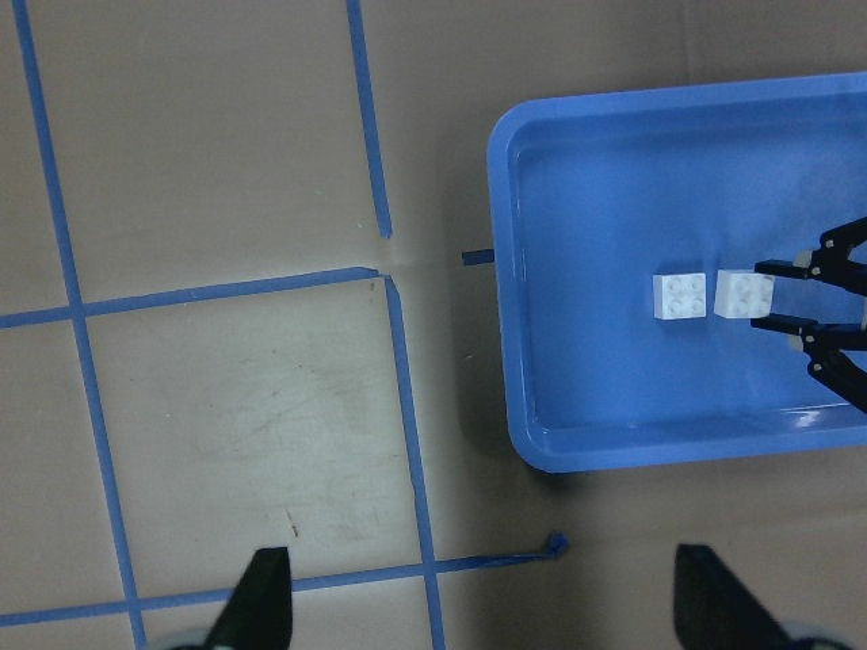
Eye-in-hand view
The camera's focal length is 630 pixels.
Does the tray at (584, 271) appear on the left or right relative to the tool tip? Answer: right
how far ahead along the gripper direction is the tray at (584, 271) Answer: 326 mm
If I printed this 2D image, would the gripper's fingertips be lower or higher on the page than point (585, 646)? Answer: higher
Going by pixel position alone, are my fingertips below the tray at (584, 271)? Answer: yes
